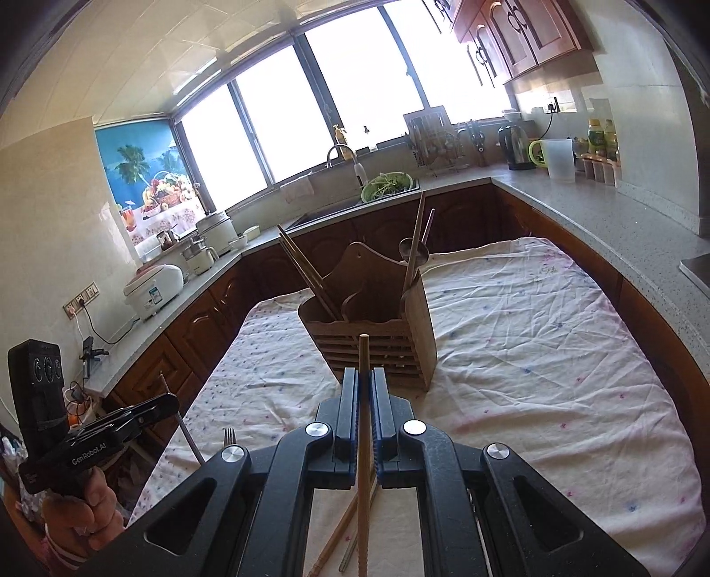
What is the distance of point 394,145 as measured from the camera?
1542 mm

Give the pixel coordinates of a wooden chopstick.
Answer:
(364, 355)

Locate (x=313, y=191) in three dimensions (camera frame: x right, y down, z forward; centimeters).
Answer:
(-32.7, -79.1, 178.4)

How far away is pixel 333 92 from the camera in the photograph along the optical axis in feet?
5.048

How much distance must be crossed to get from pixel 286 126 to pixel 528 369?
2.198 m

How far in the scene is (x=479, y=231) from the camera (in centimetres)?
121.7

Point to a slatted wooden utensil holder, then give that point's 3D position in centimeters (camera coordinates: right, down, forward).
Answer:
(377, 328), at (1.9, 2.7, 30.3)

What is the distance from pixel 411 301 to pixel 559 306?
10.70 inches

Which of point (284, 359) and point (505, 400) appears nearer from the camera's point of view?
point (505, 400)

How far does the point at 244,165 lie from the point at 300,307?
2.162 metres

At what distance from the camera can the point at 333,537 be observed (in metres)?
0.201

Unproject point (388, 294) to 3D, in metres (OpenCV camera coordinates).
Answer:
(0.035, -0.012, 0.343)

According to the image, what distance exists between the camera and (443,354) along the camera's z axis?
37.8 cm

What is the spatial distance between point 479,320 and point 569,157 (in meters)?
0.800

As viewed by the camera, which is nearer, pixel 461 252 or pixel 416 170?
pixel 461 252

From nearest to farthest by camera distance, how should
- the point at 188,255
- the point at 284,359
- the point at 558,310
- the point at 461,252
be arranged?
the point at 558,310 < the point at 284,359 < the point at 461,252 < the point at 188,255

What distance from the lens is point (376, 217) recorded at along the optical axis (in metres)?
1.284

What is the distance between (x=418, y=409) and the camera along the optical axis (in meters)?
0.317

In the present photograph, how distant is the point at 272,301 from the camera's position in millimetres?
734
